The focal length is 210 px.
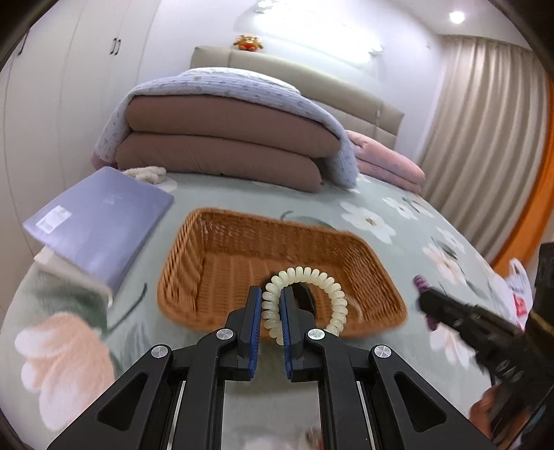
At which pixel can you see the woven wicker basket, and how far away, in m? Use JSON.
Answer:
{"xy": [222, 239], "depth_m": 0.308}

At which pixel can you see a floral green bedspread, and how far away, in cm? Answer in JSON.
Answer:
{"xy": [398, 222], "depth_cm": 66.7}

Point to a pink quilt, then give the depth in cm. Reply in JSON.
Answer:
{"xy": [388, 159], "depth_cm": 113.1}

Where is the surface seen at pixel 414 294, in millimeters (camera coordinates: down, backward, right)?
(118, -355, 288)

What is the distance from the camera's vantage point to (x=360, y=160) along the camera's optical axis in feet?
3.852

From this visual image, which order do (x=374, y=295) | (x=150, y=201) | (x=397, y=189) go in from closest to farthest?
(x=374, y=295) → (x=150, y=201) → (x=397, y=189)

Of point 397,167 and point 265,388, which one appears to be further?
point 397,167

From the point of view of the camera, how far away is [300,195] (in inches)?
23.46

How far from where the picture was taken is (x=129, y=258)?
245mm

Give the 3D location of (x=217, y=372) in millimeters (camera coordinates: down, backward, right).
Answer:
(46, -60, -19)

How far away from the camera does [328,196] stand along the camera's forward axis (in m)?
0.655

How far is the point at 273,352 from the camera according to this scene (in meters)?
0.213

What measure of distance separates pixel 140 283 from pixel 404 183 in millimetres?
1524

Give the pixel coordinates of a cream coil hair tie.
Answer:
(320, 277)

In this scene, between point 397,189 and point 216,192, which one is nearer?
point 216,192

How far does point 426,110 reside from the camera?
155.4cm

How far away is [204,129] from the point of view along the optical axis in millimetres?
476

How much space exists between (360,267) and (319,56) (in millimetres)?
1836

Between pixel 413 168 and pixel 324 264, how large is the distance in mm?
1313

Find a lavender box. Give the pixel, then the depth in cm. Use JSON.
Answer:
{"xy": [100, 222], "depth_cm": 24.1}

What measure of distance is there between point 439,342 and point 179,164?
0.700 meters

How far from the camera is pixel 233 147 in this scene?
51.9cm
